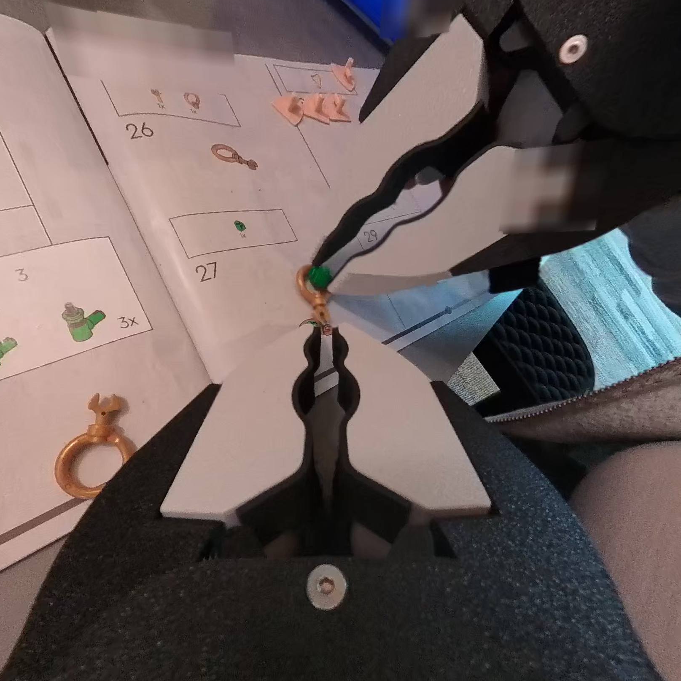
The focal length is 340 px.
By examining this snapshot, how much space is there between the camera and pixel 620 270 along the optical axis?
7.112ft

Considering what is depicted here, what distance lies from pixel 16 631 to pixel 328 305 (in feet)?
0.471

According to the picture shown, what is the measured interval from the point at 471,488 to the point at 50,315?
0.429 feet

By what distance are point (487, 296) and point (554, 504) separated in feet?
0.588

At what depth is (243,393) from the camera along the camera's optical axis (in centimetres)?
9.1

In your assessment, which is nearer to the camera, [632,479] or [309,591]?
[309,591]

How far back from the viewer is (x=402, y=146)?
12.2 cm

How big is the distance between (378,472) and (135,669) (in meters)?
0.047

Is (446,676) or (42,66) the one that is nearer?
(446,676)

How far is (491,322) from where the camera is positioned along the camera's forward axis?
0.218 metres

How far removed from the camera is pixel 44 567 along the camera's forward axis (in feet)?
0.287

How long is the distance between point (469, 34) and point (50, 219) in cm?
14.8

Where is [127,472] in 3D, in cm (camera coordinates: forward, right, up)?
(6.9, -4.5, -2.8)

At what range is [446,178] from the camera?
0.153 m

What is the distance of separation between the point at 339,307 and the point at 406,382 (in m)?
0.076

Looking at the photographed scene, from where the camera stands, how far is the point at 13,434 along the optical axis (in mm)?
92

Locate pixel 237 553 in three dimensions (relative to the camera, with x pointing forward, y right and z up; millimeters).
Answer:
(55, -17, -36)

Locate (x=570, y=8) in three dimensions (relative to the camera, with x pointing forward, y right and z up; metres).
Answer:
(0.094, 0.060, 0.086)

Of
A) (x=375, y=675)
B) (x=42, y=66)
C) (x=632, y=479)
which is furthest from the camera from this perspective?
(x=632, y=479)

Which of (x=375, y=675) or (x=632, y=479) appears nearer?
(x=375, y=675)

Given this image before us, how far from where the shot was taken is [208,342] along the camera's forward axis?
0.128 meters

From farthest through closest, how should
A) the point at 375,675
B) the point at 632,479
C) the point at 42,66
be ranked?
1. the point at 632,479
2. the point at 42,66
3. the point at 375,675

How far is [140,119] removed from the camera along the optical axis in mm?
143
